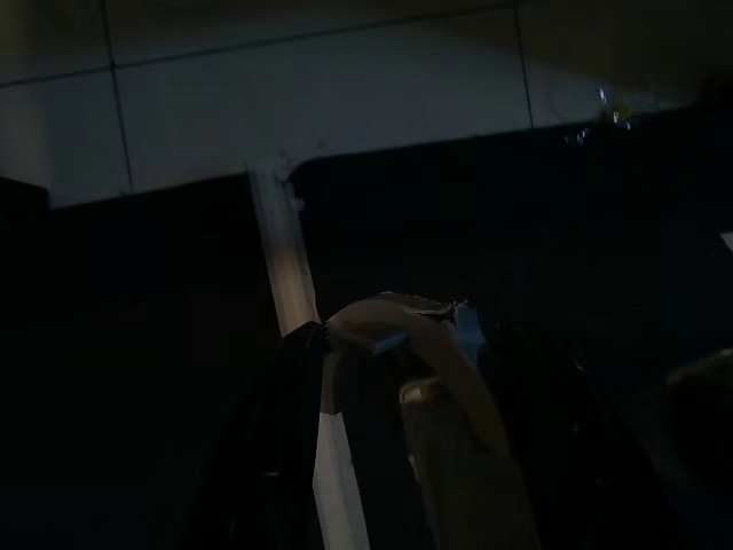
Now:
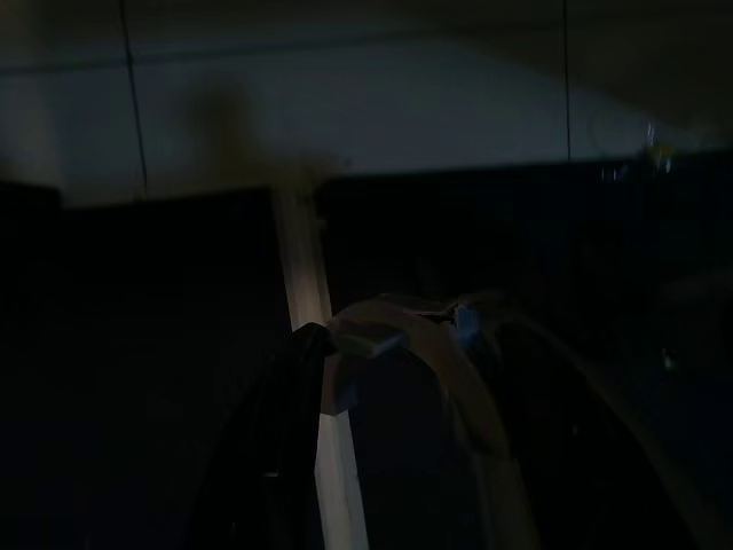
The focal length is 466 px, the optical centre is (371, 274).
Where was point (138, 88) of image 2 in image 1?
[120, 91]
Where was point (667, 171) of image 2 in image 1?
[628, 133]
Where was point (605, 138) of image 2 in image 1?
[564, 105]
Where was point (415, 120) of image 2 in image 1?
[381, 102]
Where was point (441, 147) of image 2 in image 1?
[408, 124]
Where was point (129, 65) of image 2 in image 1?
[112, 71]
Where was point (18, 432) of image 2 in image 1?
[8, 434]
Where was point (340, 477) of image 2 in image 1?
[334, 461]
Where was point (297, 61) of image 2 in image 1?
[267, 56]
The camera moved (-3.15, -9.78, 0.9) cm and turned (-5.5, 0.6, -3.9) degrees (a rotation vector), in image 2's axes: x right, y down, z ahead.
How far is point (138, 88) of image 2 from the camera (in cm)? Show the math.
In image 1: (120, 91)
Lens distortion: small
With the camera's turn undone = (120, 91) rotated by (5.5, -0.6, 3.9) degrees = (117, 18)
Parallax in y = 18 − 88 = -70 px
Pixels from centre = 18 − 274 = -256 px
Depth = (focal length × move down − pixels from centre × move ahead) / parallax = (466 × (-9.78) − (-256) × 0.9) / (-70) = (-4557.48 − (-230.4)) / (-70) = -4327.08 / (-70) = 61.8 cm
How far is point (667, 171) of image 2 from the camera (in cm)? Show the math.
In image 1: (628, 133)
Lens distortion: small
With the camera's turn undone = (628, 133) rotated by (5.5, -0.6, 3.9) degrees = (641, 102)
Parallax in y = 102 − 171 = -69 px
Pixels from centre = 102 − 274 = -172 px
Depth = (focal length × move down − pixels from centre × move ahead) / parallax = (466 × (-9.78) − (-172) × 0.9) / (-69) = (-4557.48 − (-154.8)) / (-69) = -4402.68 / (-69) = 63.8 cm
